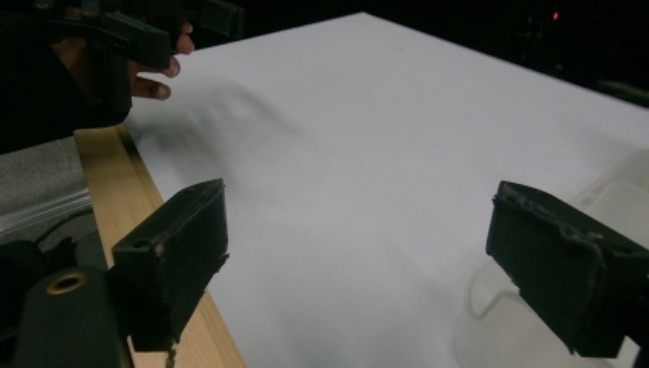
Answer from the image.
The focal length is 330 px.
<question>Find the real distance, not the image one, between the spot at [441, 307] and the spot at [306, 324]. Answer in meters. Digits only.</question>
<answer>0.085</answer>
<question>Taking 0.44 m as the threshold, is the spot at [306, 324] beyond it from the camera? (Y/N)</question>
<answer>N</answer>
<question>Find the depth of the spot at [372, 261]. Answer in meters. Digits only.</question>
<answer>0.236</answer>
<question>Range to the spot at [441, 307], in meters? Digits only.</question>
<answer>0.209</answer>
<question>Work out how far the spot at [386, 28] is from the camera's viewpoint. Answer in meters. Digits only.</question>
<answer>0.623</answer>
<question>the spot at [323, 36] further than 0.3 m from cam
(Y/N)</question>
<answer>Y</answer>
